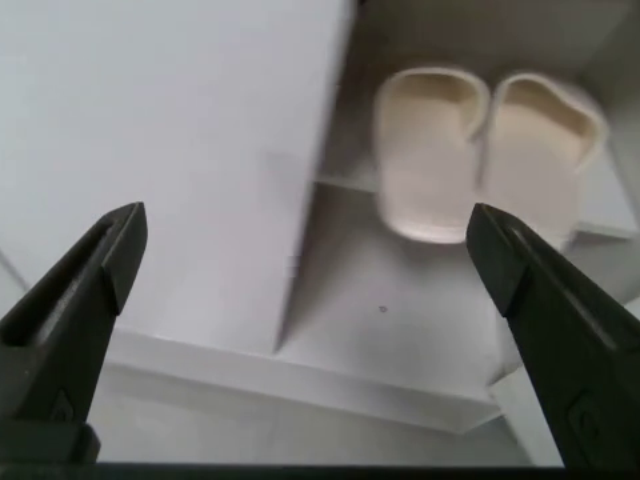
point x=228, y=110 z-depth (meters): 0.20
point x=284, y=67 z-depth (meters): 0.17
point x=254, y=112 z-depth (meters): 0.19
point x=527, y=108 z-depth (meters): 0.33
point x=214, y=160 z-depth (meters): 0.22
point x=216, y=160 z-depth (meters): 0.22
